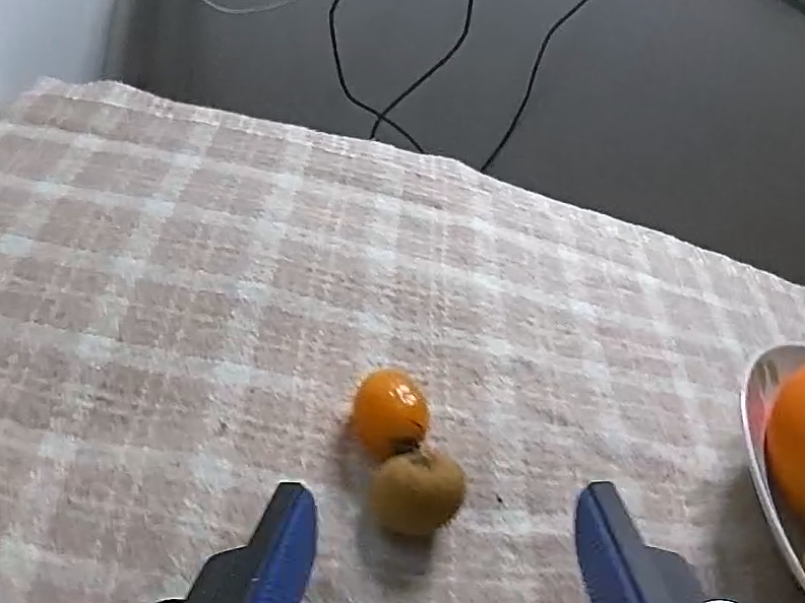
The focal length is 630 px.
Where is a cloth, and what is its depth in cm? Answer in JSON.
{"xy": [128, 314], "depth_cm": 19.9}
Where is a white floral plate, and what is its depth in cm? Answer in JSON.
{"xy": [777, 363], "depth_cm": 27.0}
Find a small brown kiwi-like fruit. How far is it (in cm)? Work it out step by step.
Pixel: (416, 492)
Edge pixels: (371, 483), (462, 501)
Apparent size = sqrt((462 - 371)**2 + (501 - 483)**2) = 93 px
Real size ~ 2.7 cm
Distance from the camera = focal length * real size / apparent size = 630 * 2.7 / 93 = 18.3 cm
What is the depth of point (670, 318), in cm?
31.7
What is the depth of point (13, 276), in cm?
18.8
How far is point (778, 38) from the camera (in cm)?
54.1
